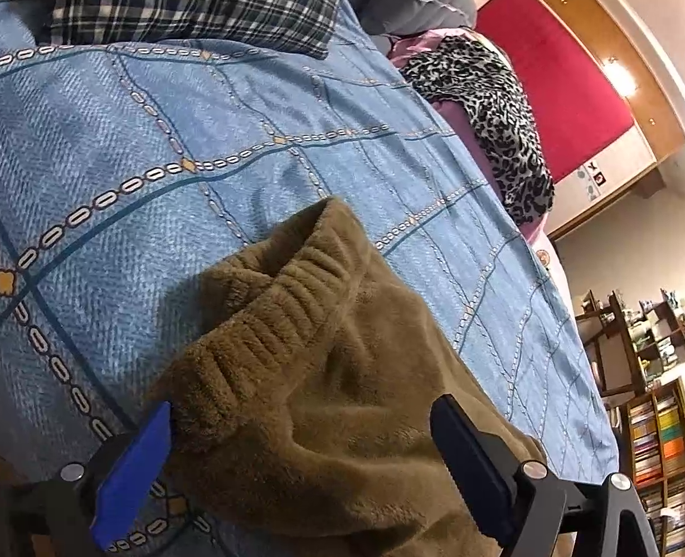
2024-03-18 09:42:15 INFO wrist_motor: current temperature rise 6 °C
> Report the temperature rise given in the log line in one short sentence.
The logged temperature rise is 6 °C.
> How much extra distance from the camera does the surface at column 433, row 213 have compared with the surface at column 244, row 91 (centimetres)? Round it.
17 cm.
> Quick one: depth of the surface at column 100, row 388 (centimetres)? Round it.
11 cm.
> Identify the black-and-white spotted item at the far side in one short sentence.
It is a piece of leopard-print fabric.
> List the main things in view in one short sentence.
There is a bed with a blue patterned cover, a brown fleece garment, a plaid cushion or cloth, and shelves of books.
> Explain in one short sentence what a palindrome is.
A palindrome is a word or phrase that reads the same forwards and backwards.
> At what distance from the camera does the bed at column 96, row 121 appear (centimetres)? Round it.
14 cm.
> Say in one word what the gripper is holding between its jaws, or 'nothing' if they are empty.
Nothing
